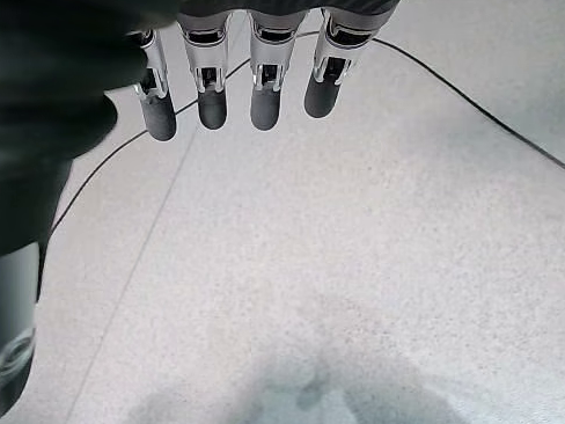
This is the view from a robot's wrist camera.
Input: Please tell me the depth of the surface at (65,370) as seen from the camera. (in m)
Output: 0.581 meters.
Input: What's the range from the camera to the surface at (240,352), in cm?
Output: 55.9 centimeters.
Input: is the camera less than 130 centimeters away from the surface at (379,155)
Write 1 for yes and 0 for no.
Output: 1
